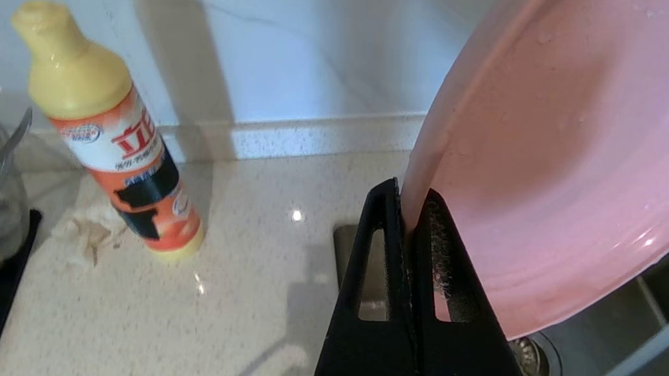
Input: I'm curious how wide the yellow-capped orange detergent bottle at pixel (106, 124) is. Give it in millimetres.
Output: Close to 60 mm.
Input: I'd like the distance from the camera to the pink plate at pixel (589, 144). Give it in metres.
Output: Its depth is about 0.176 m.
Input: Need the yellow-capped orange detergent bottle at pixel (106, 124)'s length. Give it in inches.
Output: Maybe 8.8 in.
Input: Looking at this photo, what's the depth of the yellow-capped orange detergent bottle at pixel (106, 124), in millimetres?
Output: I'd say 278 mm.
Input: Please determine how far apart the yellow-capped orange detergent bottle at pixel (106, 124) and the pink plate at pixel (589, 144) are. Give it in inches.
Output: The distance is about 11.4 in.
